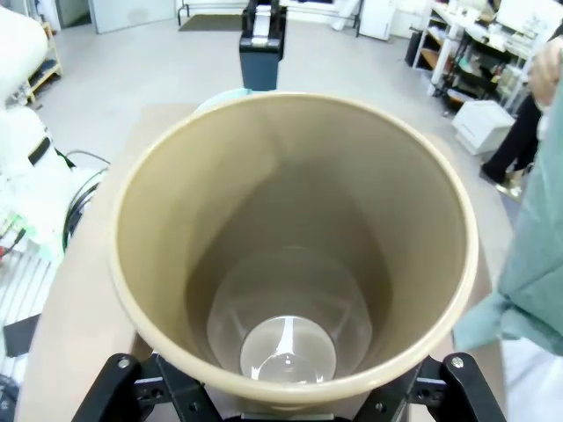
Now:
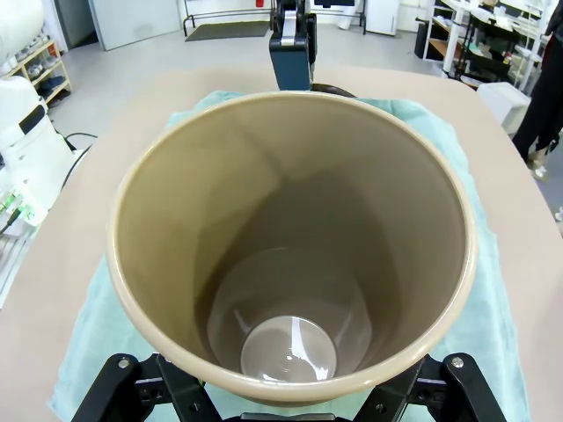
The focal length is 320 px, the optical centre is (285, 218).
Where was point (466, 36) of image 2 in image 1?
[458, 51]
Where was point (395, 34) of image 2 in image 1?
[388, 39]
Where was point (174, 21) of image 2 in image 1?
[169, 9]
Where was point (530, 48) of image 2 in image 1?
[521, 68]
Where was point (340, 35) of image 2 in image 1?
[333, 36]
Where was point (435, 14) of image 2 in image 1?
[430, 25]
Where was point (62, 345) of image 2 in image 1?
[93, 373]
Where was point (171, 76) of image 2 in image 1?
[169, 113]
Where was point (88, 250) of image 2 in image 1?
[107, 296]
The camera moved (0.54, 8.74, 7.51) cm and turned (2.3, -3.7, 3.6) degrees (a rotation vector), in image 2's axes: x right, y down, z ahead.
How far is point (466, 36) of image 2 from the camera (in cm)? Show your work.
Same point in image 1: (458, 51)
Lens distortion: too large to triangulate
Estimated depth ≈ 186.0 cm
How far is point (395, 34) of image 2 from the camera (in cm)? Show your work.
Same point in image 1: (388, 39)
Lens distortion: too large to triangulate
Estimated depth ≈ 303.8 cm
